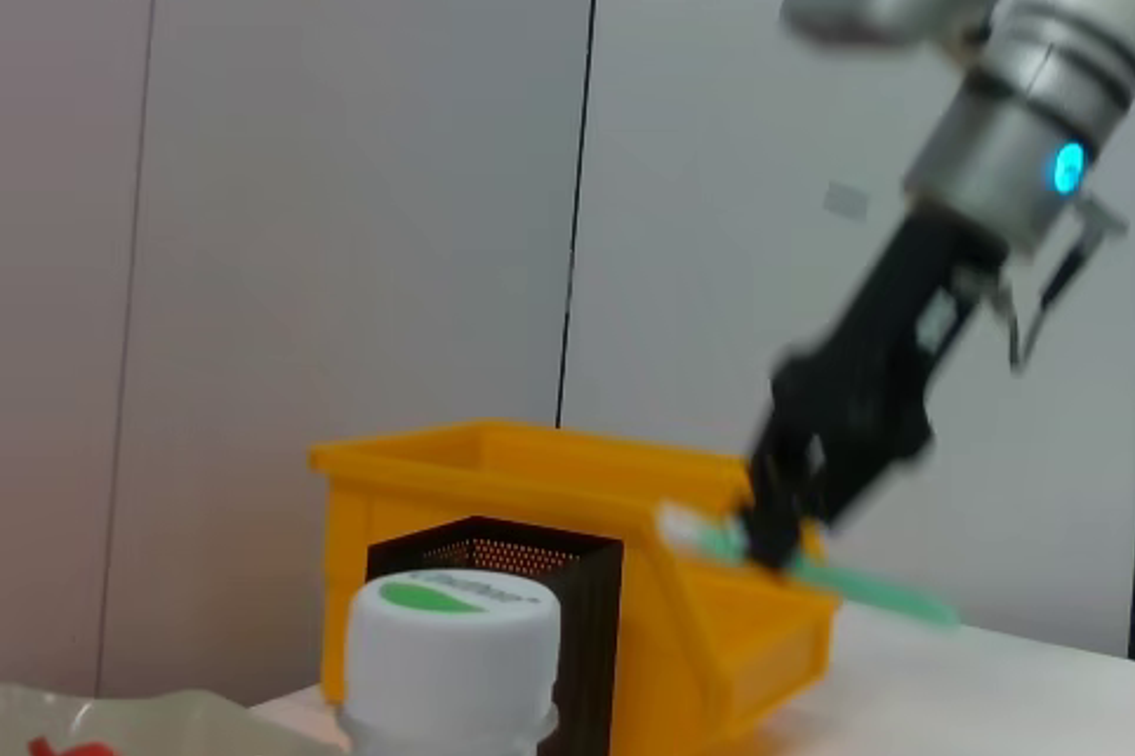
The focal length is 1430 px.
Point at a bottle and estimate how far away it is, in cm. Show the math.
Location: (453, 651)
Edges: (347, 681), (554, 681)
Size in pixels = 554 - 347 = 207 px
True size ≈ 3.0 cm
Depth = focal length * true size / size in pixels = 1430 * 3.0 / 207 = 20.7 cm
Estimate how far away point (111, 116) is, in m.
0.627
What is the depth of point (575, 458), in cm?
74.0
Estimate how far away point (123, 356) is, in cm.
64.3
